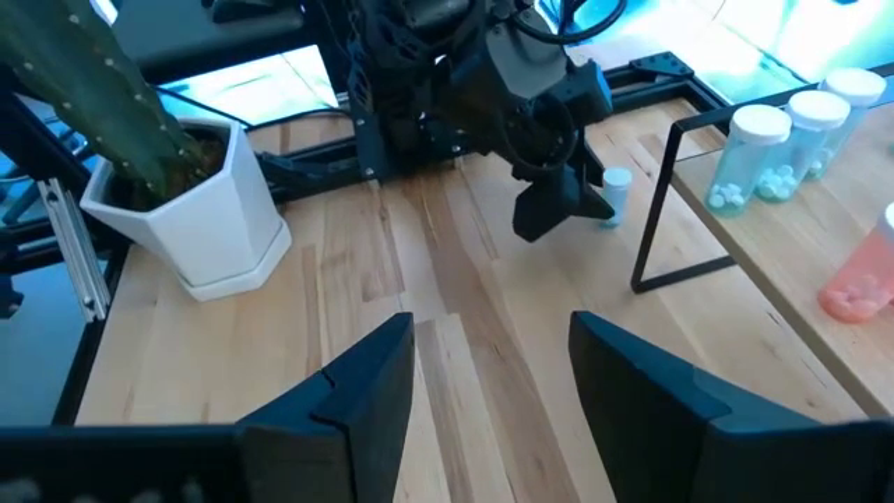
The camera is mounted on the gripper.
Would the hand remain short of the cap located at x=817, y=109 following a 200 mm forward move along its axis? Return a boolean.
Answer:
False
sideways and vertical correction to aim the gripper at the cap located at x=817, y=109? [mm] A rough figure will do.
Answer:
Right: 176 mm / up: 43 mm
